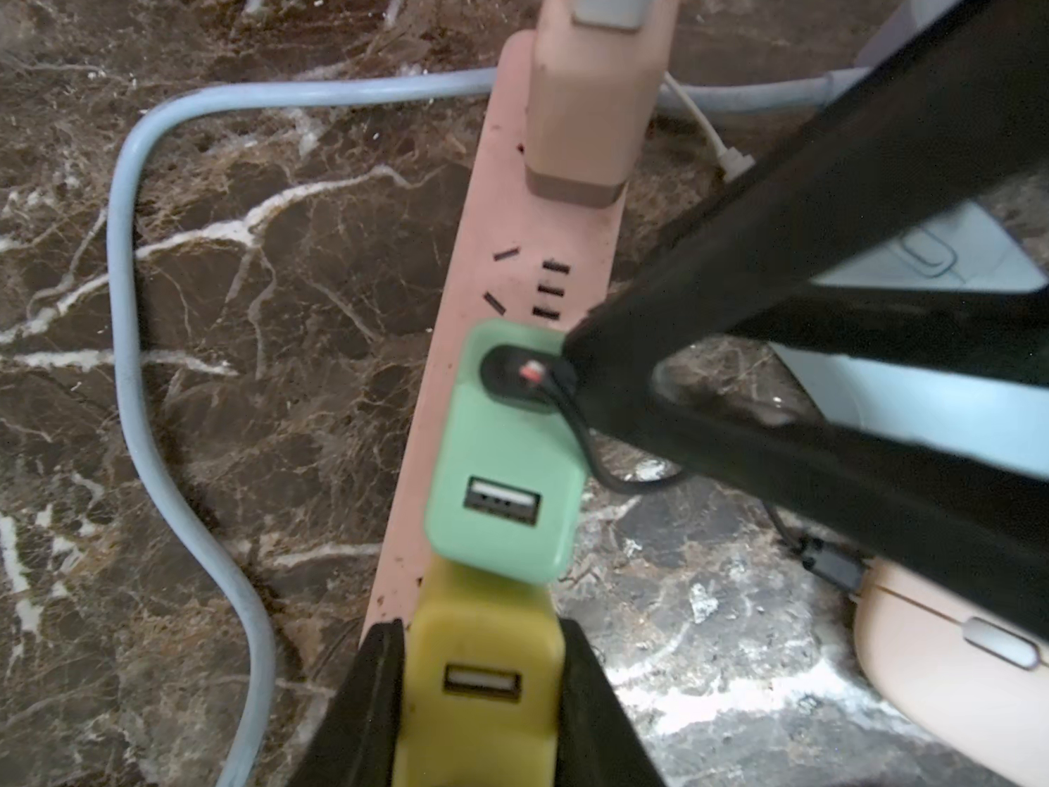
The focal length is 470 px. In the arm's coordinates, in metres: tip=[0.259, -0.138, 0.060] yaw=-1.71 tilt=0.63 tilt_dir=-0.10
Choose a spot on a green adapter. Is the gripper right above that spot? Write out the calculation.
Green adapter: at (502, 468)
Spot straight below the gripper: (470, 647)
Offset right in the image ≈ 0.006 m
Offset up in the image ≈ 0.033 m
Image right, in the arm's axes = (cos(yaw), sin(yaw)) = (cos(-1.71), sin(-1.71)) = (-0.139, -0.990)
Image up, in the arm's axes = (-sin(yaw), cos(yaw)) = (0.990, -0.139)
Move = offset right × image right + offset up × image up = 0.006 × (-0.139, -0.990) + 0.033 × (0.990, -0.139) = (0.032, -0.011) m
Target = tip + move = (0.259, -0.138) + (0.032, -0.011) = (0.291, -0.149) m
Distance to move = √(0.032² + (-0.011)²) = 0.034 m
Lined up (within 0.02 m)? 0.034 ≥ 0.02, so no
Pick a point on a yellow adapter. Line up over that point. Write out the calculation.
Yellow adapter: at (476, 733)
Spot straight below the gripper: (470, 647)
Offset right in the image ≈ 0.002 m
Offset up in the image ≈ -0.005 m
Image right, in the arm's axes = (cos(yaw), sin(yaw)) = (cos(-1.71), sin(-1.71)) = (-0.139, -0.990)
Image up, in the arm's axes = (-sin(yaw), cos(yaw)) = (0.990, -0.139)
Move = offset right × image right + offset up × image up = 0.002 × (-0.139, -0.990) + (-0.005) × (0.990, -0.139) = (-0.005, -0.001) m
Target = tip + move = (0.259, -0.138) + (-0.005, -0.001) = (0.254, -0.139) m
Distance to move = √((-0.005)² + (-0.001)²) = 0.005 m
Lined up already (within 0.02 m)? 0.005 < 0.02, so yes
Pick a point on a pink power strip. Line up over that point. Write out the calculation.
Pink power strip: at (538, 271)
Spot straight below the gripper: (470, 647)
Offset right in the image ≈ 0.019 m
Offset up in the image ≈ 0.082 m
Image right, in the arm's axes = (cos(yaw), sin(yaw)) = (cos(-1.71), sin(-1.71)) = (-0.139, -0.990)
Image up, in the arm's axes = (-sin(yaw), cos(yaw)) = (0.990, -0.139)
Move = offset right × image right + offset up × image up = 0.019 × (-0.139, -0.990) + 0.082 × (0.990, -0.139) = (0.079, -0.030) m
Target = tip + move = (0.259, -0.138) + (0.079, -0.030) = (0.338, -0.168) m
Distance to move = √(0.079² + (-0.030)²) = 0.085 m
Lined up already (within 0.02 m)? 0.085 ≥ 0.02, so no
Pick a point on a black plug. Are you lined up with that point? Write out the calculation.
Black plug: at (515, 385)
Spot straight below the gripper: (470, 647)
Offset right in the image ≈ 0.009 m
Offset up in the image ≈ 0.046 m
Image right, in the arm's axes = (cos(yaw), sin(yaw)) = (cos(-1.71), sin(-1.71)) = (-0.139, -0.990)
Image up, in the arm's axes = (-sin(yaw), cos(yaw)) = (0.990, -0.139)
Move = offset right × image right + offset up × image up = 0.009 × (-0.139, -0.990) + 0.046 × (0.990, -0.139) = (0.044, -0.015) m
Target = tip + move = (0.259, -0.138) + (0.044, -0.015) = (0.303, -0.153) m
Distance to move = √(0.044² + (-0.015)²) = 0.046 m
Lined up (within 0.02 m)? 0.046 ≥ 0.02, so no
